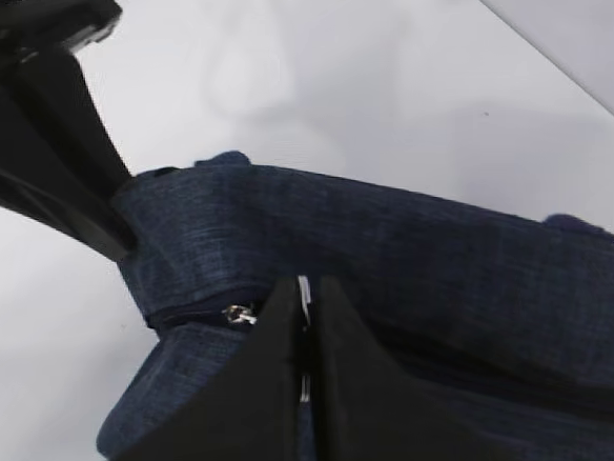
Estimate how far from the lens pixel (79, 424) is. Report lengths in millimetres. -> 358 millimetres
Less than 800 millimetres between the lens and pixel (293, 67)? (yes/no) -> Yes
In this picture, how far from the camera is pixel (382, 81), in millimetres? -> 405 millimetres
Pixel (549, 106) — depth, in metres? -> 0.385 metres
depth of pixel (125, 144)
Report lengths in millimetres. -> 415 millimetres
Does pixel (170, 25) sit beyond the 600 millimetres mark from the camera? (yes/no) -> No
